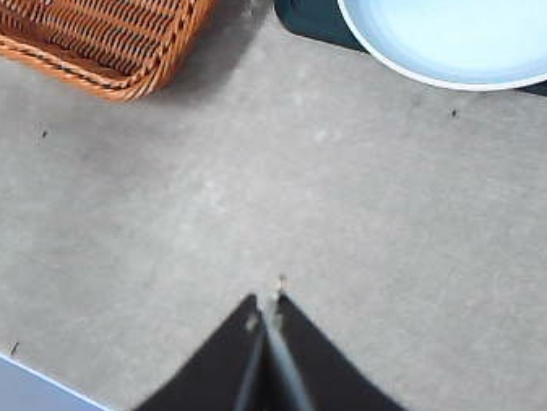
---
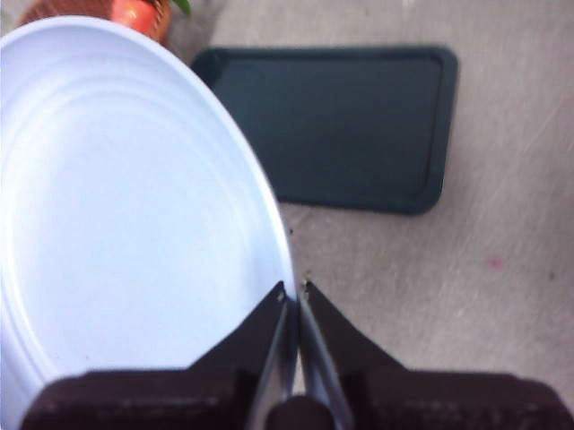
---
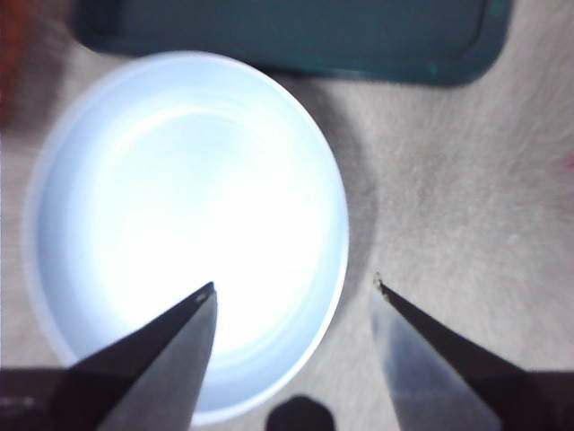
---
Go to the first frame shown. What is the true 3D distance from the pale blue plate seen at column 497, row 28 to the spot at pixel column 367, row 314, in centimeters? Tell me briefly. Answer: Around 20.0 cm.
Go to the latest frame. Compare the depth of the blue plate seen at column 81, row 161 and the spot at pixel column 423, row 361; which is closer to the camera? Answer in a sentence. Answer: Pretty sure it's the spot at pixel column 423, row 361.
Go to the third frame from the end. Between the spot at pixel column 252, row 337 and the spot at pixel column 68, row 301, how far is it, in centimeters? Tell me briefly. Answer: Around 41.6 cm, point to point.
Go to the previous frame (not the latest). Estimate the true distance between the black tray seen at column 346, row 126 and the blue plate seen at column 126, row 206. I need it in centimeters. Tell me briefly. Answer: Roughly 24.4 cm.
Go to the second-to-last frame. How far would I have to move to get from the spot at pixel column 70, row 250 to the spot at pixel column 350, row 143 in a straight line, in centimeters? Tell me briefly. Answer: About 24.7 cm.
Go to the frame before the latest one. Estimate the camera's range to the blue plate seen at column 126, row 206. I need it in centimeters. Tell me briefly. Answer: Close to 16.8 cm.
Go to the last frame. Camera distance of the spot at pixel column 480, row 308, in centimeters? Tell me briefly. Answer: Depth: 20.3 cm.
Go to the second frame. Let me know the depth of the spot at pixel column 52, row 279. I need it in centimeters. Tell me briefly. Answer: Maybe 18.7 cm.
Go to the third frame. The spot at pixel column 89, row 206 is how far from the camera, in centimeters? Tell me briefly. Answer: Maybe 27.2 cm.
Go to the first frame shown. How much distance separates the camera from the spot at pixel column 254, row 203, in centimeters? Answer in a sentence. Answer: I'd say 48.4 cm.
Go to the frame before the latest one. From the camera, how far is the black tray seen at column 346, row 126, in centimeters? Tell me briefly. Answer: Roughly 36.8 cm.
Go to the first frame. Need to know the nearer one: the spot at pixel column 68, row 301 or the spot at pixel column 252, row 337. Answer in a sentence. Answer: It looks like the spot at pixel column 252, row 337 is nearer.
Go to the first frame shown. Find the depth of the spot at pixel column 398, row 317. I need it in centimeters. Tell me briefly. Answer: 43.5 cm from the camera.
